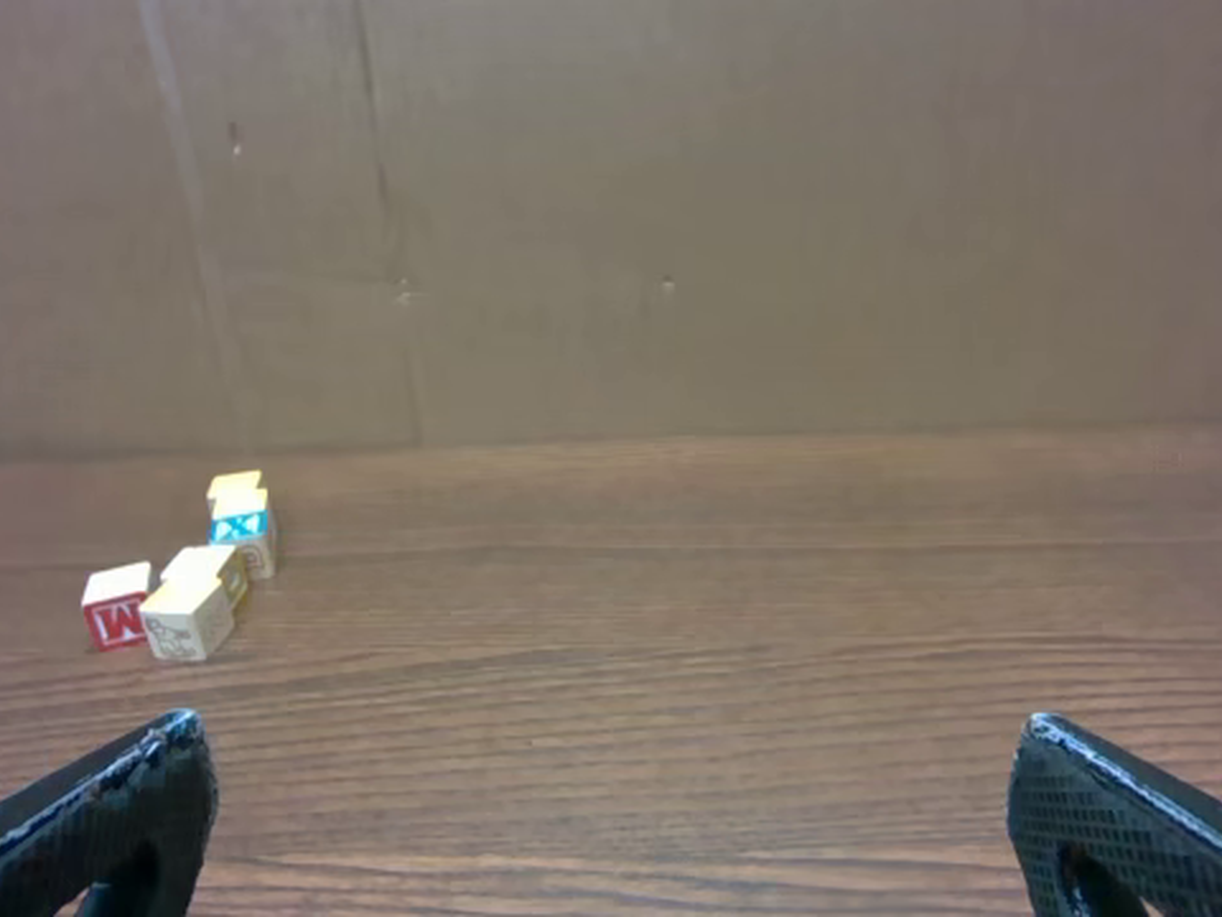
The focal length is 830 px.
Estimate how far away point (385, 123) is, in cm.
55.0
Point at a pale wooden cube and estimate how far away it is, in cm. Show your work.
Location: (187, 612)
Edges: (187, 576), (187, 658)
Size in the image = 658 - 576 = 82 px
True size ≈ 4.1 cm
Depth = focal length * true size / size in the image = 830 * 4.1 / 82 = 41.5 cm
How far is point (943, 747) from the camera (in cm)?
33.7
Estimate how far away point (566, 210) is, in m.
0.57
